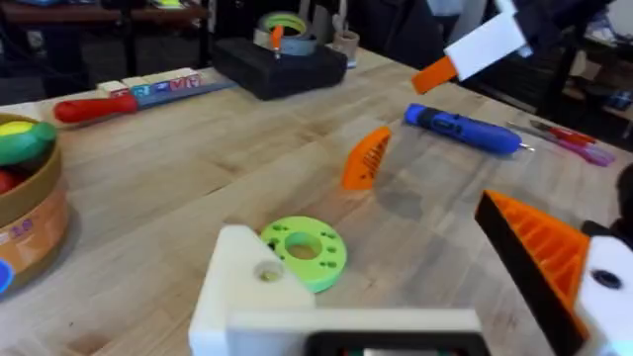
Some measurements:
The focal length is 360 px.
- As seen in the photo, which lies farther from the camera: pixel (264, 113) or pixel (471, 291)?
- Pixel (264, 113).
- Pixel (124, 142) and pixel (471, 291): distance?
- 45.6 centimetres.
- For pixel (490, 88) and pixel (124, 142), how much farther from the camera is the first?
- 126.3 centimetres.
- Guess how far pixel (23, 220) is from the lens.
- 25.6 centimetres.
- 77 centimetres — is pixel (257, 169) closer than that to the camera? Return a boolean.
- True
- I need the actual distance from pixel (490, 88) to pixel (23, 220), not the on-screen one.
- 188.2 centimetres.
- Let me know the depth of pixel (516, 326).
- 34.7 centimetres.
